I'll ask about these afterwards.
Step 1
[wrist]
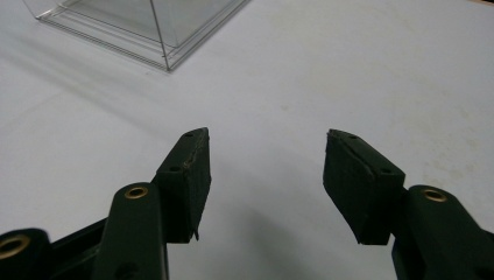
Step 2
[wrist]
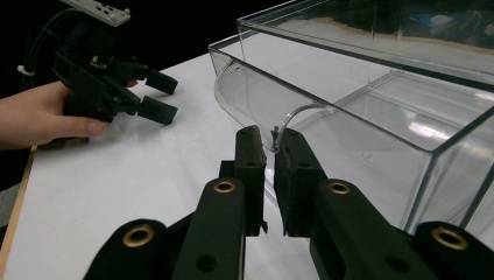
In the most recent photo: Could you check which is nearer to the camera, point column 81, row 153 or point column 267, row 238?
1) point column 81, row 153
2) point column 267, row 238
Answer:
2) point column 267, row 238
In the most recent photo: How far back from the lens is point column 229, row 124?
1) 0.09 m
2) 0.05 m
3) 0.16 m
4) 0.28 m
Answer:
4) 0.28 m
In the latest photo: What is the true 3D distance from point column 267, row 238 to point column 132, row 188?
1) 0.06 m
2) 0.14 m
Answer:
2) 0.14 m
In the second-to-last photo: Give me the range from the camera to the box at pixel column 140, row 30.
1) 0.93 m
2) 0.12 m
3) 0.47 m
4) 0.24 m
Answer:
4) 0.24 m
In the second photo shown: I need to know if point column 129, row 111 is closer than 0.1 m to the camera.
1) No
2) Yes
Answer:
1) No
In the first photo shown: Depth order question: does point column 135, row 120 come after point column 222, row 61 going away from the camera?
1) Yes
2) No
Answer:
2) No
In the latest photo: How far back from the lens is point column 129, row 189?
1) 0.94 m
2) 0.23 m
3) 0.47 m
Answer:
2) 0.23 m
